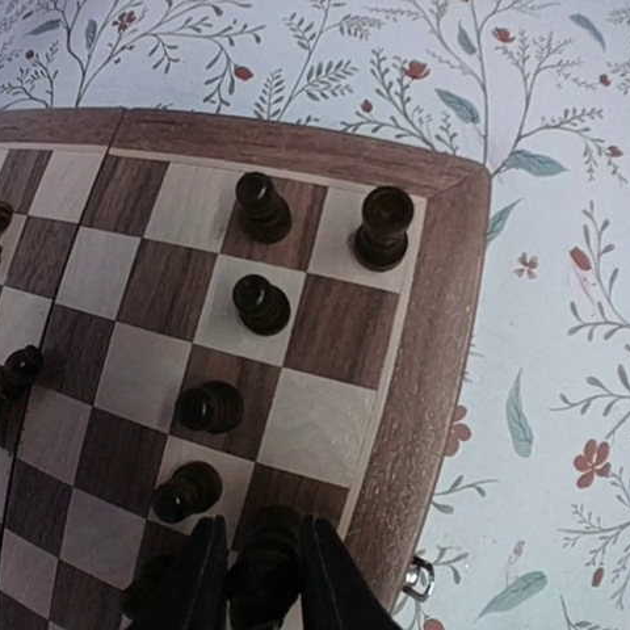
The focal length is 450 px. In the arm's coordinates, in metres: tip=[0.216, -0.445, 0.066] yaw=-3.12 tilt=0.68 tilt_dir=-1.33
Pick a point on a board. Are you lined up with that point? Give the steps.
Board: at (127, 250)
Going straight down, the gripper lands at: (264, 535)
Error right in the picture ~ -0.054 m
Error up in the picture ~ 0.083 m
Picture right, in the arm's axes = (cos(yaw), sin(yaw)) = (cos(-3.12), sin(-3.12)) = (-1.000, -0.022)
Picture up, in the arm's axes = (-sin(yaw), cos(yaw)) = (0.022, -1.000)
Move = error right * picture right + error up * picture up = -0.054 * (-1.000, -0.022) + 0.083 * (0.022, -1.000) = (0.056, -0.082) m
New position = tip + move = (0.216, -0.445) + (0.056, -0.082) = (0.272, -0.527) m
Length of the move = sqrt(0.056**2 + (-0.082)**2) = 0.099 m
Lined up (within 0.02 m)? 0.099 >= 0.02, so no
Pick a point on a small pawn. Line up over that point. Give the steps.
Small pawn: at (192, 491)
Going straight down, the gripper lands at: (264, 535)
Error right in the picture ~ -0.023 m
Error up in the picture ~ 0.006 m
Picture right, in the arm's axes = (cos(yaw), sin(yaw)) = (cos(-3.12), sin(-3.12)) = (-1.000, -0.022)
Picture up, in the arm's axes = (-sin(yaw), cos(yaw)) = (0.022, -1.000)
Move = error right * picture right + error up * picture up = -0.023 * (-1.000, -0.022) + 0.006 * (0.022, -1.000) = (0.023, -0.005) m
New position = tip + move = (0.216, -0.445) + (0.023, -0.005) = (0.239, -0.450) m
Length of the move = sqrt(0.023**2 + (-0.005)**2) = 0.024 m
Lined up already (within 0.02 m)? 0.024 >= 0.02, so no
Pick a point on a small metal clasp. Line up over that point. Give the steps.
Small metal clasp: at (421, 574)
Going straight down, the gripper lands at: (264, 535)
Error right in the picture ~ 0.046 m
Error up in the picture ~ -0.034 m
Picture right, in the arm's axes = (cos(yaw), sin(yaw)) = (cos(-3.12), sin(-3.12)) = (-1.000, -0.022)
Picture up, in the arm's axes = (-sin(yaw), cos(yaw)) = (0.022, -1.000)
Move = error right * picture right + error up * picture up = 0.046 * (-1.000, -0.022) + (-0.034) * (0.022, -1.000) = (-0.047, 0.033) m
New position = tip + move = (0.216, -0.445) + (-0.047, 0.033) = (0.169, -0.412) m
Length of the move = sqrt((-0.047)**2 + 0.033**2) = 0.057 m
Lined up already (within 0.02 m)? 0.057 >= 0.02, so no
